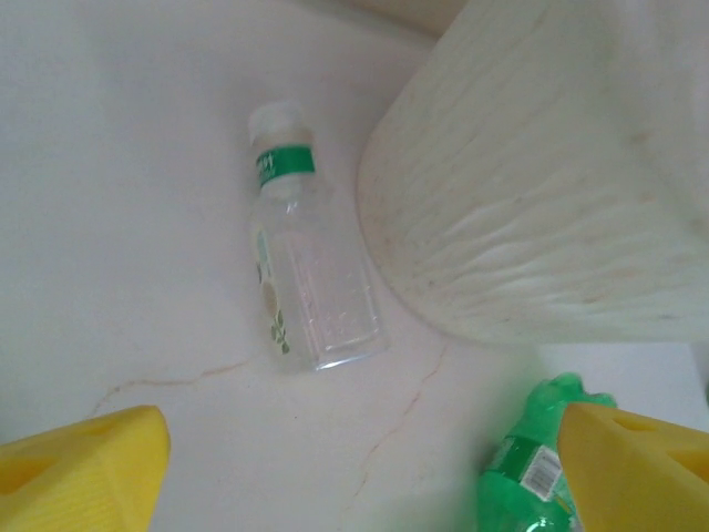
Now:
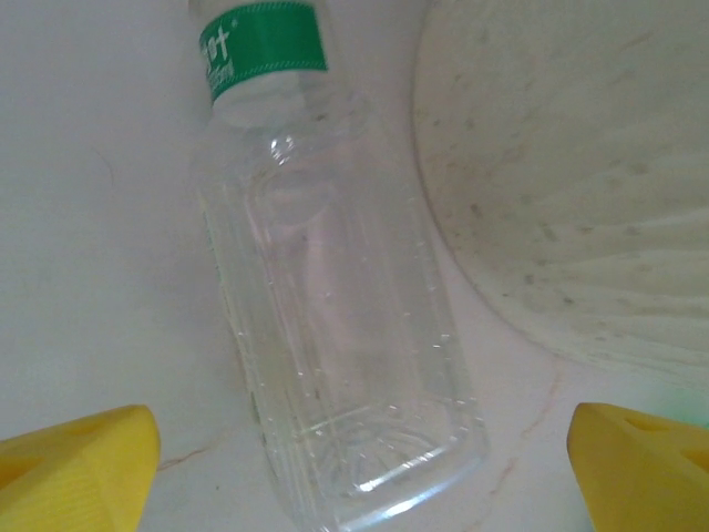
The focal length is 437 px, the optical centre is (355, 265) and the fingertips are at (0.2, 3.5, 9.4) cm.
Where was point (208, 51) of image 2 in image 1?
[263, 163]
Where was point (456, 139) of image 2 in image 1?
[377, 206]
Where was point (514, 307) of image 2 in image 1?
[411, 296]
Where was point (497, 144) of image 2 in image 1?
[393, 208]
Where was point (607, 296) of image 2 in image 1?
[443, 274]
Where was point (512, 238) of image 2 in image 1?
[403, 253]
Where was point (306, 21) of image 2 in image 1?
[306, 152]
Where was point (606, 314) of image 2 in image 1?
[446, 285]
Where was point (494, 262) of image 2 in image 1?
[398, 269]
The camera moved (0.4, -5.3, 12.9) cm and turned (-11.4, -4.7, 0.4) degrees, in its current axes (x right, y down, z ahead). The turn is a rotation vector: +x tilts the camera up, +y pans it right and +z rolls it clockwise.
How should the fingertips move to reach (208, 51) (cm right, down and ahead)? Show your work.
In image 1: (263, 163)
Lens distortion: small
Without the rotation = (263, 163) rotated by (11.4, 4.7, -0.4) degrees = (294, 68)
Shift in x = 294 - 208 = 86 px
Pixels from centre = 294 - 355 = -61 px
Depth = (focal length · move right - pixels from centre · move ahead) / shift = (437 · 0.4 - (-61) · 12.9) / 86 = (174.8 - (-786.9)) / 86 = 961.7 / 86 = 11.2 cm
Right of the camera = (x - centre x) · depth / focal length = (208 - 355) · 11.2 / 437 = -3.8 cm
Down from the camera = (y - centre y) · depth / focal length = (51 - 265) · 11.2 / 437 = -5.5 cm
Offset = (right, down, depth) - fingertips = (-3.8, -5.5, 11.2) - (0.2, 3.5, 9.4) = (-4.0, -9.0, 1.8) cm
Between the fingers? no
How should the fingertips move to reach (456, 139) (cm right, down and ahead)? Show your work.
In image 1: (377, 206)
Lens distortion: small
Without the rotation = (377, 206) rotated by (11.4, 4.7, -0.4) degrees = (415, 113)
Shift in x = 415 - 456 = -41 px
Pixels from centre = 415 - 355 = 60 px
Depth = (focal length · move right - pixels from centre · move ahead) / shift = (437 · 0.4 - 60 · 12.9) / (-41) = (174.8 - 774) / (-41) = -599.2 / (-41) = 14.6 cm
Right of the camera = (x - centre x) · depth / focal length = (456 - 355) · 14.6 / 437 = 3.4 cm
Down from the camera = (y - centre y) · depth / focal length = (139 - 265) · 14.6 / 437 = -4.2 cm
Offset = (right, down, depth) - fingertips = (3.4, -4.2, 14.6) - (0.2, 3.5, 9.4) = (3.2, -7.7, 5.2) cm
Between the fingers? no
